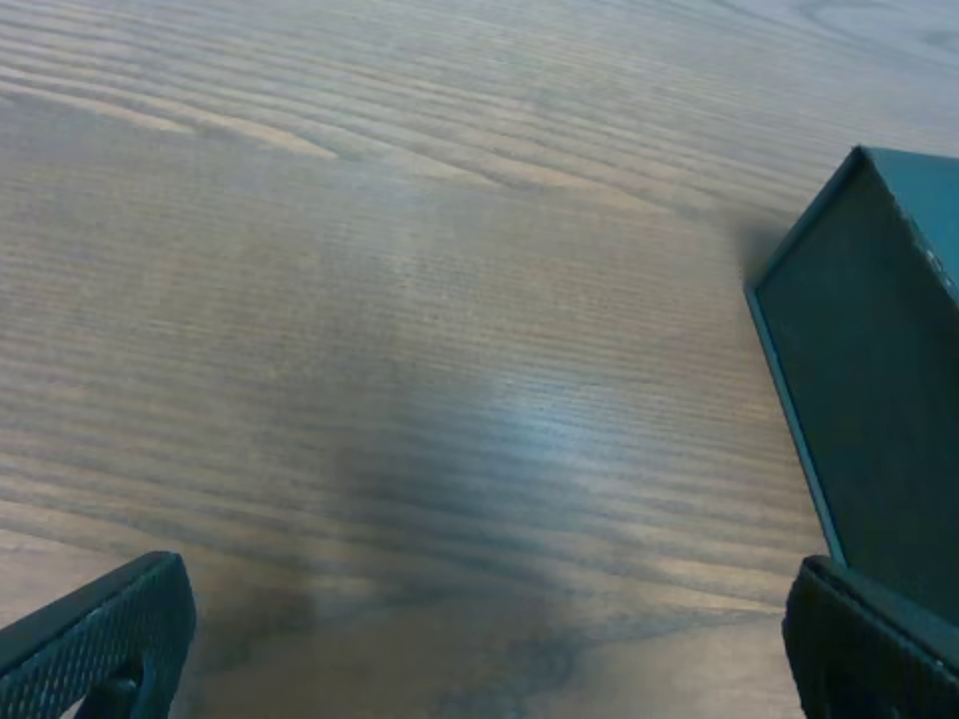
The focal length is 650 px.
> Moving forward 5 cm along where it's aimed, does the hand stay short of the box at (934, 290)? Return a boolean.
True
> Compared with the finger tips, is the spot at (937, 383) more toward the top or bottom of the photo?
Top.
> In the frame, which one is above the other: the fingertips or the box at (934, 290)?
The box at (934, 290).
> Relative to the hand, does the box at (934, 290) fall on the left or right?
Right.
